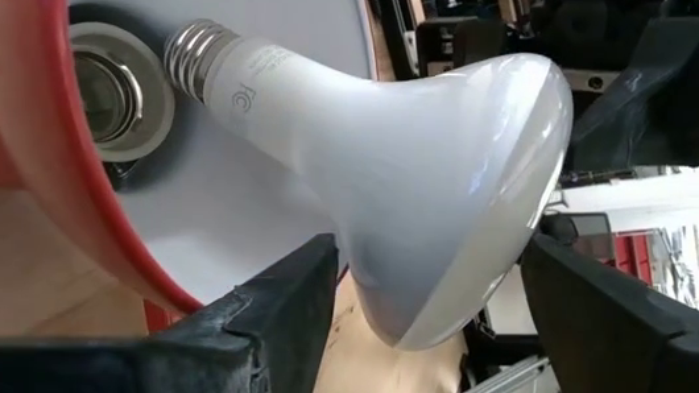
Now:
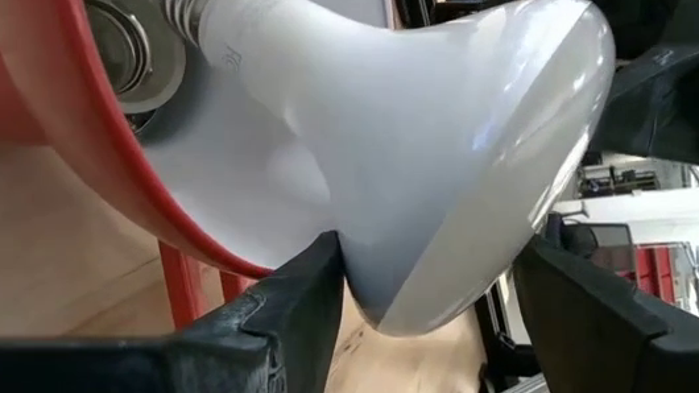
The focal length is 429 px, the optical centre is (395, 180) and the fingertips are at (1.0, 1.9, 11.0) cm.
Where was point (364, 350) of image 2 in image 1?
[342, 342]
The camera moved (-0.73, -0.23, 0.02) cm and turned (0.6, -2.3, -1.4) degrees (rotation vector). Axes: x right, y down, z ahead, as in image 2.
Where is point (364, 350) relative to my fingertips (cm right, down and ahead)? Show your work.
Same point in image 1: (342, 342)
Lens distortion: small
With the camera's turn undone = (342, 342) rotated by (-0.6, 2.3, 1.4) degrees = (355, 345)
Parallax in x = 355 - 364 = -9 px, too small to triangulate
Estimated depth ~ 33.9 cm
Right of the camera = (x - centre x) * depth / focal length = (364 - 395) * 33.9 / 429 = -2.4 cm
Down from the camera = (y - centre y) * depth / focal length = (350 - 180) * 33.9 / 429 = 13.4 cm
Offset = (right, down, depth) - fingertips = (-2.4, 13.4, 33.9) - (1.0, 1.9, 11.0) = (-3.4, 11.5, 22.9) cm
Would the fingertips close on that exact spot? no
